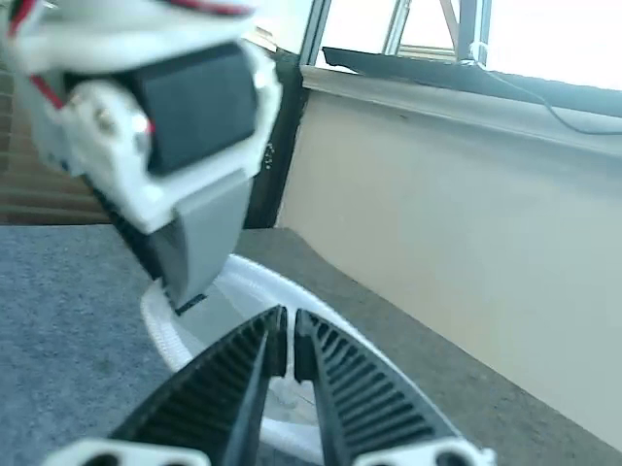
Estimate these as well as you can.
The spot at (528,217) — depth?
17.3 inches

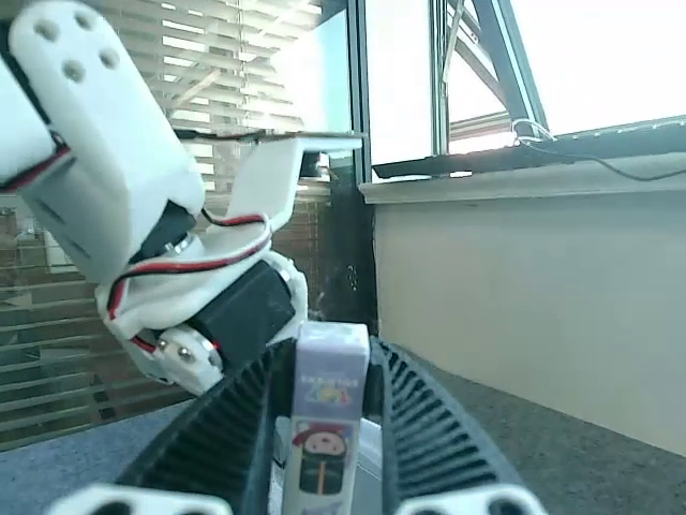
The spot at (224,101) — depth?
23.6 inches

